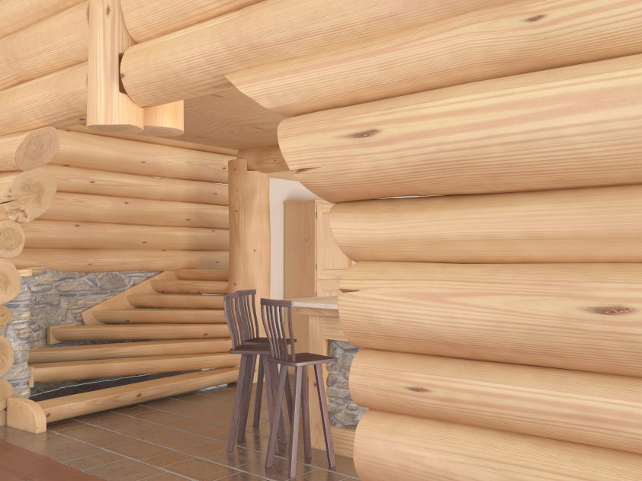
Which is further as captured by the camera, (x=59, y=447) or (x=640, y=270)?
(x=59, y=447)

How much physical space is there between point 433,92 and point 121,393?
520 centimetres

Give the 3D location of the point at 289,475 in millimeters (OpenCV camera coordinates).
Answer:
(-236, 1749, 5007)

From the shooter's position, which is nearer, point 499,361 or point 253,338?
point 499,361

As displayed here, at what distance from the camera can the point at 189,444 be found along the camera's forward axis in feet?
19.3

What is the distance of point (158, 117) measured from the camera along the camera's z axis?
17.0 ft

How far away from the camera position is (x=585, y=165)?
2.71m

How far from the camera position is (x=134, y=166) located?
29.5ft

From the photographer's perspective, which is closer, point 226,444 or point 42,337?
point 226,444

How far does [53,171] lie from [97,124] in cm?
370

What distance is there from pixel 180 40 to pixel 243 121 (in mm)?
2616

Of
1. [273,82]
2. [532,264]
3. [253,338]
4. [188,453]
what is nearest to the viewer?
[532,264]

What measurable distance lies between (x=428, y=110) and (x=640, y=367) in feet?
4.65

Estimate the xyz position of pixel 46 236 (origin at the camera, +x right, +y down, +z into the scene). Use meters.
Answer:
(-3.29, -0.05, 8.06)

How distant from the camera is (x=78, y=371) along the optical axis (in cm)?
722

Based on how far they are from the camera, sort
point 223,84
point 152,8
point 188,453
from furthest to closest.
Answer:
point 188,453, point 152,8, point 223,84

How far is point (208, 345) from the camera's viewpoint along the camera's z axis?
8.51 m

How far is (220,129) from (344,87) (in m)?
4.06

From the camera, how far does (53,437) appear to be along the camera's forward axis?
6.06 metres

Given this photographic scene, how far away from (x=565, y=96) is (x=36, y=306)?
694cm

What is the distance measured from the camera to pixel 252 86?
3.98 metres

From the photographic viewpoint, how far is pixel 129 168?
895cm

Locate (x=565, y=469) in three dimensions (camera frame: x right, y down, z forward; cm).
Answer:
(99, 92, 272)
